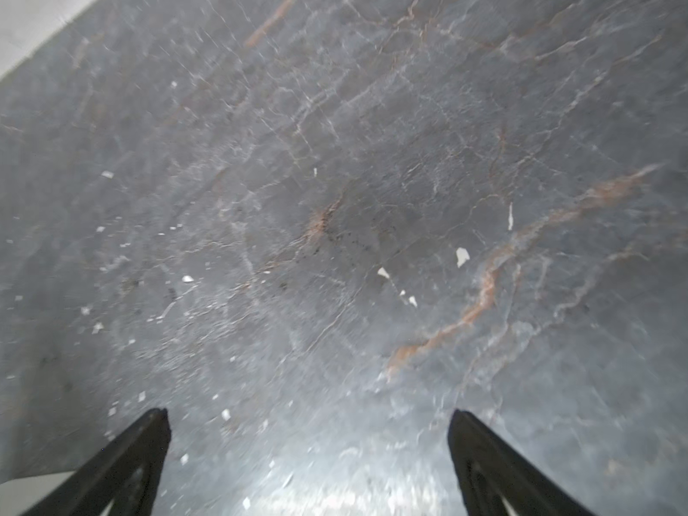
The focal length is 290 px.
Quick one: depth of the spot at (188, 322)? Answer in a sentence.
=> From the look of it, the spot at (188, 322) is 22.8cm from the camera.
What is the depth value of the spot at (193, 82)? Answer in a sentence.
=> From the look of it, the spot at (193, 82) is 25.6cm from the camera.
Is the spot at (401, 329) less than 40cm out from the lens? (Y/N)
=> Y
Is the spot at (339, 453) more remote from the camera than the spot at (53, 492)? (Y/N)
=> Y
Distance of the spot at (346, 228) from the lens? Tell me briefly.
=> The spot at (346, 228) sits 20.6cm from the camera.
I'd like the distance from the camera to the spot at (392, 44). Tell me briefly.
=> The camera is separated from the spot at (392, 44) by 21.4cm.
